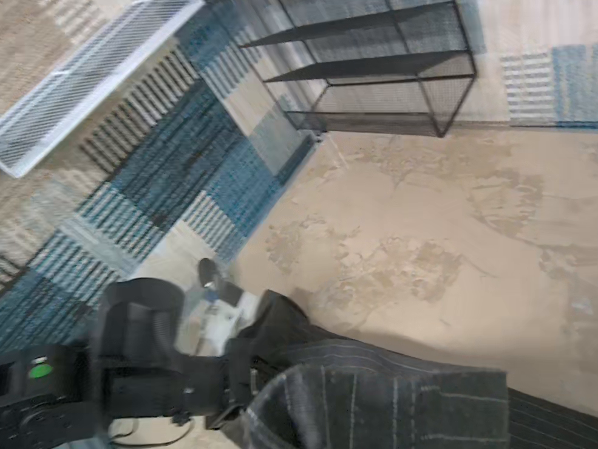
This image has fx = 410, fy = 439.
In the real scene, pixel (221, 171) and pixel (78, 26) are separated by 320 mm, point to point.
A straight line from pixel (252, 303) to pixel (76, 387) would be 199 mm long.
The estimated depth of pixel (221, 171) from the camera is 852 mm.
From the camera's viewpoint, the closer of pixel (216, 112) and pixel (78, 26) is pixel (78, 26).
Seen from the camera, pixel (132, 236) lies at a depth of 760 mm.
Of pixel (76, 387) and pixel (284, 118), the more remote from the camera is pixel (284, 118).
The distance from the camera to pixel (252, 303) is 497 mm.
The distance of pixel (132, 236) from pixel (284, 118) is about 402 mm.
